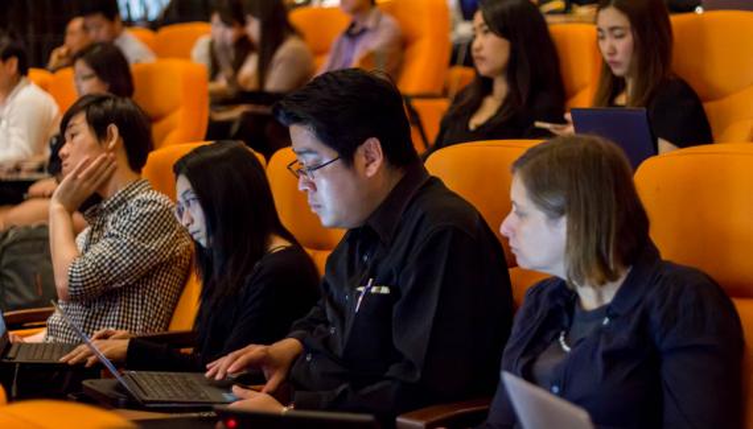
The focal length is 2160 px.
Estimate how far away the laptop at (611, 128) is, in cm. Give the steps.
Endpoints: (575, 131), (651, 131)
True size ≈ 19.7 cm
Apparent size = 651 - 575 = 76 px
Depth = focal length × true size / apparent size = 2160 × 19.7 / 76 = 559.9 cm
